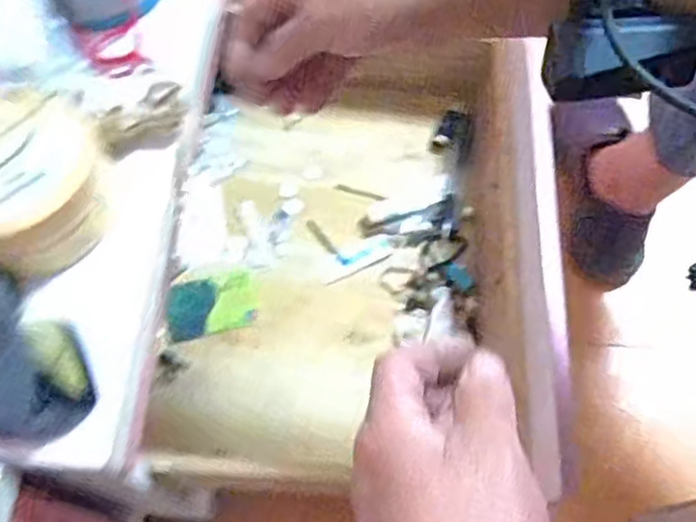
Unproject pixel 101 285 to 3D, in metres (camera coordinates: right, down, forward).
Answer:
(-0.141, 0.014, 0.407)

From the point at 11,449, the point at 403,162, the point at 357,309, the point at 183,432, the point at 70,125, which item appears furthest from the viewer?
the point at 403,162

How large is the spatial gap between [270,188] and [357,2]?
1.153 feet

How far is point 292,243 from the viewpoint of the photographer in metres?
0.663

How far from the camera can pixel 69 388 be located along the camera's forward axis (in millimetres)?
362

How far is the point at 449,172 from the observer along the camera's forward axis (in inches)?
28.06

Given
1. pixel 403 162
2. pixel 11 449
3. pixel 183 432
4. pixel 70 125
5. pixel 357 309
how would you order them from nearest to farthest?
pixel 11 449 < pixel 70 125 < pixel 183 432 < pixel 357 309 < pixel 403 162

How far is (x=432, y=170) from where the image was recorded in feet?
2.340

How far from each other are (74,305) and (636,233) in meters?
0.545

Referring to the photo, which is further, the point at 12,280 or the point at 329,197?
the point at 329,197

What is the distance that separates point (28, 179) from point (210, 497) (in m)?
0.307

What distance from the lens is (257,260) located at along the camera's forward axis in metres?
0.650

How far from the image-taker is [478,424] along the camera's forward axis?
0.761 feet

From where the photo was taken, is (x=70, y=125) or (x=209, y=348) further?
(x=209, y=348)

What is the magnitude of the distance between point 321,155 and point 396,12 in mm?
366

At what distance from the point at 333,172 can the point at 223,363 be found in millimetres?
220

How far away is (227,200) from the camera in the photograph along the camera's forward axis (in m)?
0.658

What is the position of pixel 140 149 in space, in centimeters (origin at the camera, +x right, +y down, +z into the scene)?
(-12.6, -6.8, 43.2)

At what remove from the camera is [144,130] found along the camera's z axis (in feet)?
1.397

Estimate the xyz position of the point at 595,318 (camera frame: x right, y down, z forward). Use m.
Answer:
(0.256, 0.059, 0.736)

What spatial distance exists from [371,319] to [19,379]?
1.107 feet

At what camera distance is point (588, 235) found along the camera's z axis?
72.3cm
